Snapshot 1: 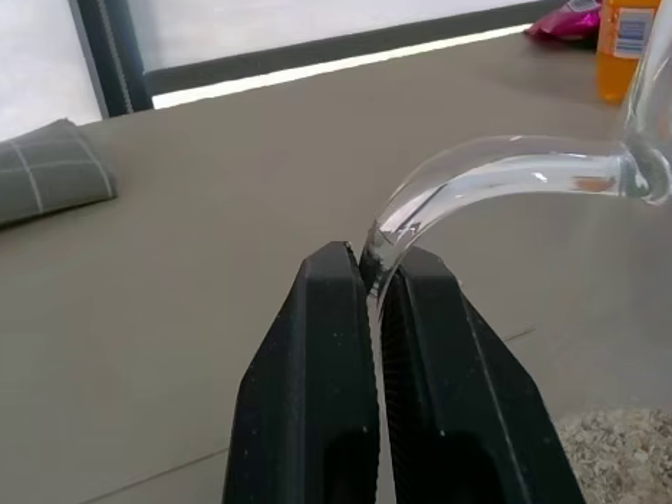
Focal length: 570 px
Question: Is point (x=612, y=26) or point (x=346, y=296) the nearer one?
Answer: Point (x=346, y=296)

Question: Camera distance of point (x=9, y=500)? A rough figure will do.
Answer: Approximately 0.16 metres

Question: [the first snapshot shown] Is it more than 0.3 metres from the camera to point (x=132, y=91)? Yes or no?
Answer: Yes

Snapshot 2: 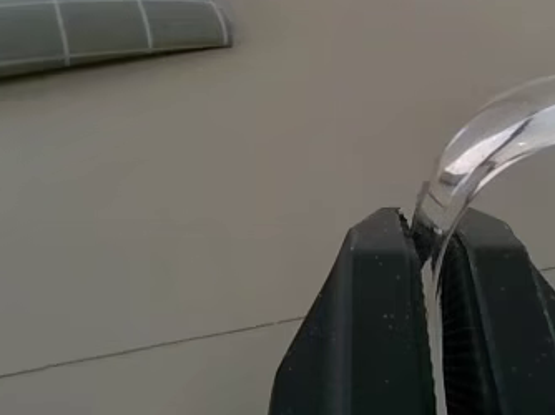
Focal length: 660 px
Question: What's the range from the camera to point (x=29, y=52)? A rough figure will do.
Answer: Approximately 0.32 metres

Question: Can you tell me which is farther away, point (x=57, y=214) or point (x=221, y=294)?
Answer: Point (x=57, y=214)

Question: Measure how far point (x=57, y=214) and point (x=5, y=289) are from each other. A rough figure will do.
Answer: Approximately 0.04 metres

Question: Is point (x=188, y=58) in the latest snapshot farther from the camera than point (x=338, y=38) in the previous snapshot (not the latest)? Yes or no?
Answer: No

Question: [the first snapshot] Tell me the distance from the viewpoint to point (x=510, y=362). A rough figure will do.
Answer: Approximately 0.07 metres

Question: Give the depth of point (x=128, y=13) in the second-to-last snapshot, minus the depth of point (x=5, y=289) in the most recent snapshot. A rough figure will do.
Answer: 0.39 metres

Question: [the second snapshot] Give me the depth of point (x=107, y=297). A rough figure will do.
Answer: Approximately 0.19 metres

